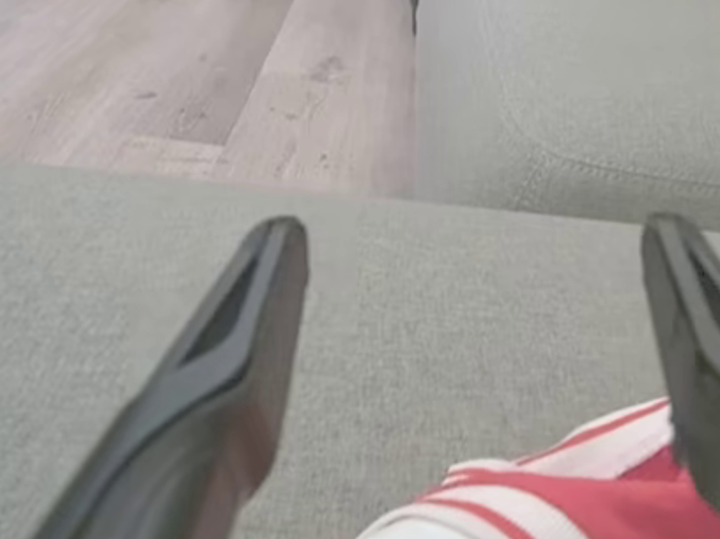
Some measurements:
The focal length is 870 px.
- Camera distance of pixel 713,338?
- About 8.0cm
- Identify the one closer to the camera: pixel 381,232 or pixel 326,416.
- Pixel 326,416
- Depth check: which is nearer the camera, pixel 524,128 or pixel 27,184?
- Pixel 27,184
